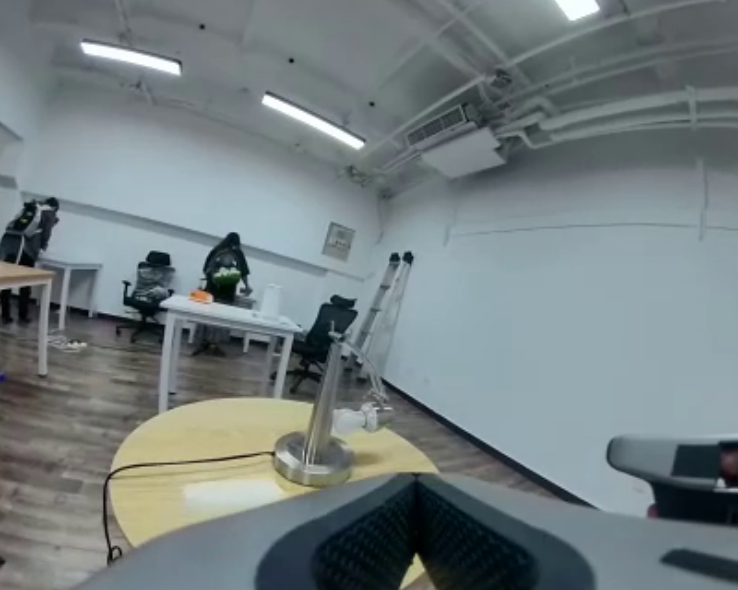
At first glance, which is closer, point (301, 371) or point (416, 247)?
point (301, 371)

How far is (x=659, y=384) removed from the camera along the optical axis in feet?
3.854

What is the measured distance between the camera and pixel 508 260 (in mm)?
2566

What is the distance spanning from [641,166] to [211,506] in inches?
120.10

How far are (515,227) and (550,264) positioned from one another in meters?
0.607

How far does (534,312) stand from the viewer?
2.186 meters

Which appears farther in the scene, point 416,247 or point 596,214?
point 416,247

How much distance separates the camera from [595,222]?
6.117ft

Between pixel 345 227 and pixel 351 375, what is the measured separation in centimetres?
248.6

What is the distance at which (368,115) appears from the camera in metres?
3.448

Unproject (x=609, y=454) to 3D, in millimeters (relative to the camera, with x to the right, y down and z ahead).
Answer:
(166, 109, 130)

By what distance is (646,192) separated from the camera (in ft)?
4.958

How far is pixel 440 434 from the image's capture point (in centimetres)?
245.6

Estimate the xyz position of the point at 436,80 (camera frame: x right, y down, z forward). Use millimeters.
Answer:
(639, -2335, 2604)

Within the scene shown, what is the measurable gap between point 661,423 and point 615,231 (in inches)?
58.67

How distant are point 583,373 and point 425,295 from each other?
2158 millimetres

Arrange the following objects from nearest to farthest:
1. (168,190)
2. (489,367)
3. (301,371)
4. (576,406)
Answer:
(576,406)
(489,367)
(301,371)
(168,190)

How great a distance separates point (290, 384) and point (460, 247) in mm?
2503

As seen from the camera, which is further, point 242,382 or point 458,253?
point 458,253

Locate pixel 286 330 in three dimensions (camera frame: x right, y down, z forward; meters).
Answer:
(-0.568, 0.239, 1.896)

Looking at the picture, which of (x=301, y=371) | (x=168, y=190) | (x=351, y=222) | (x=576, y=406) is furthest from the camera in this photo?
(x=351, y=222)

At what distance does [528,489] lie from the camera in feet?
5.168

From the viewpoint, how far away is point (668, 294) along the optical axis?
1262 millimetres
